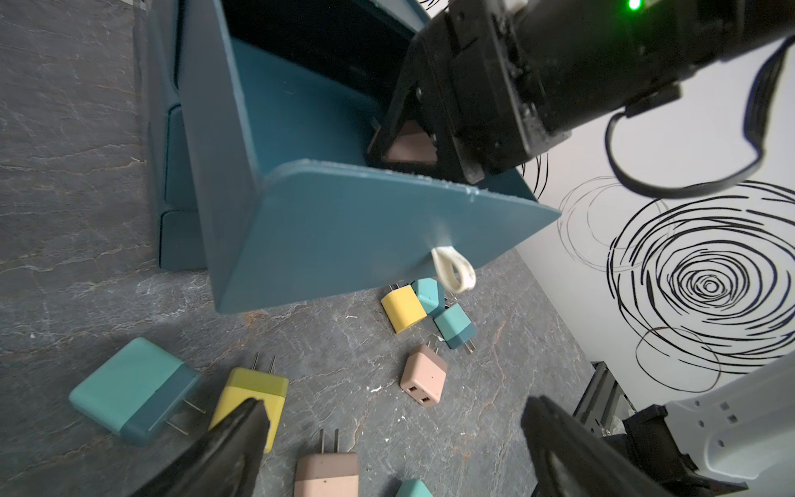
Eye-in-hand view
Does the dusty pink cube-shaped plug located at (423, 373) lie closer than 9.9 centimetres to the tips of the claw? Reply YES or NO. NO
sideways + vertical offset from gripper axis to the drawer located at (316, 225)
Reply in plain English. The sideways and vertical offset from the gripper's axis to the drawer located at (316, 225) is 2.2 centimetres left and 5.9 centimetres up.
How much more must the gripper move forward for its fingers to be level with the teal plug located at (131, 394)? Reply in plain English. Along where the gripper points, the separation between its tips and the teal plug located at (131, 394) is 4.5 centimetres.
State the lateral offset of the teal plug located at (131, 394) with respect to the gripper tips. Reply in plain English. The horizontal offset in the image from the tool tip to the teal plug located at (131, 394) is 15.1 centimetres left.
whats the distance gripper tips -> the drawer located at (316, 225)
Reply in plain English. The drawer located at (316, 225) lies roughly 6.4 centimetres from the fingertips.
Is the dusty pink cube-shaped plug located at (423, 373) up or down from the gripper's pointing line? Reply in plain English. In the gripper frame, pointing straight at the dusty pink cube-shaped plug located at (423, 373) requires the gripper to move down.
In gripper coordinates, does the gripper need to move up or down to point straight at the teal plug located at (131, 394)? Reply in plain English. To aim directly at the teal plug located at (131, 394), the end effector must shift, in its own frame, down.
